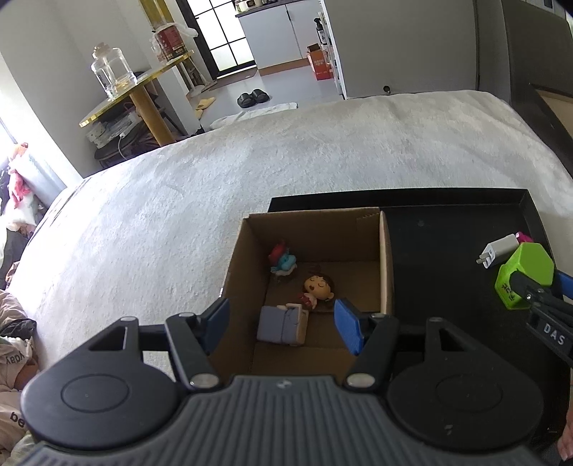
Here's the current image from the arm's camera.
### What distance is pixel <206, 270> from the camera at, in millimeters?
about 387 millimeters

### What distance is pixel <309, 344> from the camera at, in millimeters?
about 270 millimeters

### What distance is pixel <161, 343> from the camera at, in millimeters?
about 89 millimeters

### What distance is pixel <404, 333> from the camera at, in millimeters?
about 88 millimeters

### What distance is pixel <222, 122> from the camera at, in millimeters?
about 1784 millimeters

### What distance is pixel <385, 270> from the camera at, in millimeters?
about 208 millimeters

